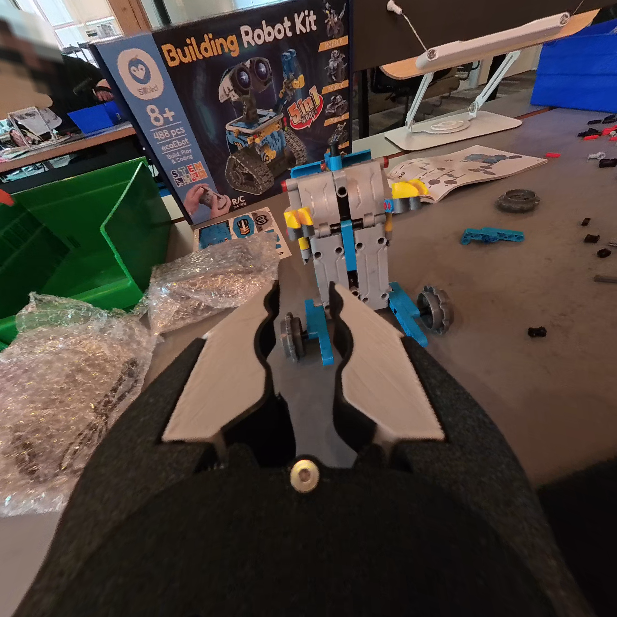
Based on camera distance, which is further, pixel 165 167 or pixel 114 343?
pixel 165 167

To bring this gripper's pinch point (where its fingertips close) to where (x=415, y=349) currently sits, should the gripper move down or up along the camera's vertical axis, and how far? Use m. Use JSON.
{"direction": "down", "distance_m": 0.028}

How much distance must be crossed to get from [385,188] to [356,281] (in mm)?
73

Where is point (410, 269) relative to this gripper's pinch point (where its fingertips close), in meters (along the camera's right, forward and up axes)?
(0.106, 0.117, 0.026)

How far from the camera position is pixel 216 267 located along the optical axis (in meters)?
0.25

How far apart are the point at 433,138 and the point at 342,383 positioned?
623mm

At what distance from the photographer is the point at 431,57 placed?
1.291ft

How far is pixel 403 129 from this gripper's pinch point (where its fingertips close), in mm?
639

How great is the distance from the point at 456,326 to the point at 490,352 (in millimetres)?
31

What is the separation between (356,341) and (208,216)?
1.432 ft

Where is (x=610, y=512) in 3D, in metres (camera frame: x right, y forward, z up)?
(0.130, 0.112, -0.088)

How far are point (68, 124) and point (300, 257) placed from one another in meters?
2.19

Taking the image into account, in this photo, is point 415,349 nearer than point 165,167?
Yes

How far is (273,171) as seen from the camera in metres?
0.44

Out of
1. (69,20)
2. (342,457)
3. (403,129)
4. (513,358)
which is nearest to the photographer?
(342,457)

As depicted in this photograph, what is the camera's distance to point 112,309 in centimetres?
25.2

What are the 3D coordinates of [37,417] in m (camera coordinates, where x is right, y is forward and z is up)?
(-0.192, 0.184, -0.077)

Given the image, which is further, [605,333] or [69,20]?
[69,20]

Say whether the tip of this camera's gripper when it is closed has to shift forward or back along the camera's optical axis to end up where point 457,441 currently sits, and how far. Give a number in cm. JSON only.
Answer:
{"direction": "back", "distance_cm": 9.1}

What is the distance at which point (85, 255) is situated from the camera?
1.461ft

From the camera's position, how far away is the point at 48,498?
16.1 cm

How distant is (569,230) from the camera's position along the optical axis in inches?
10.46

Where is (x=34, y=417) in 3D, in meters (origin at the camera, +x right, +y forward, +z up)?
(-0.194, 0.183, -0.077)

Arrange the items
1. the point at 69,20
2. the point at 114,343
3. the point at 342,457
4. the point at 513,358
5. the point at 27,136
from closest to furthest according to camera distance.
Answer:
the point at 342,457 → the point at 513,358 → the point at 114,343 → the point at 27,136 → the point at 69,20

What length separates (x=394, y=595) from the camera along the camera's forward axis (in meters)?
0.04

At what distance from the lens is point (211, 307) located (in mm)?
262

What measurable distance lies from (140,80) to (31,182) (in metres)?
1.80
